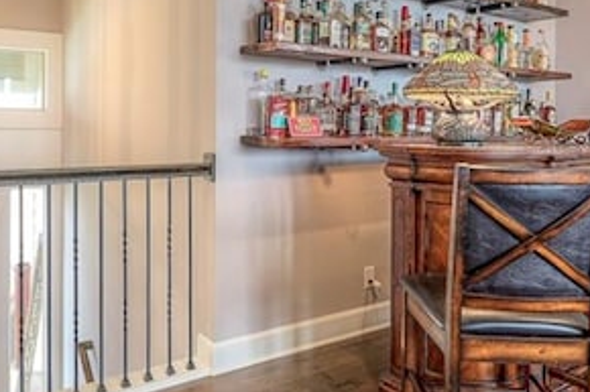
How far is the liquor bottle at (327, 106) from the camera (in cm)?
282.0
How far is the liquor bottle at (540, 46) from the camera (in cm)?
366.3
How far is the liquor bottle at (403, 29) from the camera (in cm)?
293.0
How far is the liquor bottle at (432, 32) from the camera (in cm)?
302.0
